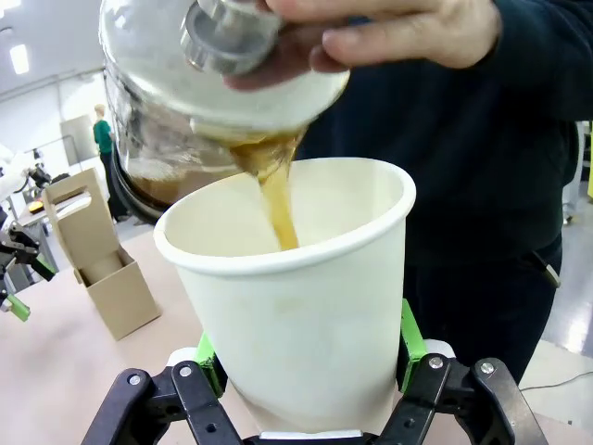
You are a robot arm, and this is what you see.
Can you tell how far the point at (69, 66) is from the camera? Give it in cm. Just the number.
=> 412.2
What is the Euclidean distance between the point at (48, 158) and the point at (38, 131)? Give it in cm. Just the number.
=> 54.6
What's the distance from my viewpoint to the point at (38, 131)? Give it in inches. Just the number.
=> 174.5
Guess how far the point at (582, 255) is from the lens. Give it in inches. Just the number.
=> 66.7
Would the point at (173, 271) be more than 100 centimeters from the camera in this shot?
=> no
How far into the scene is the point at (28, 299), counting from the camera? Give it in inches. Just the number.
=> 22.5
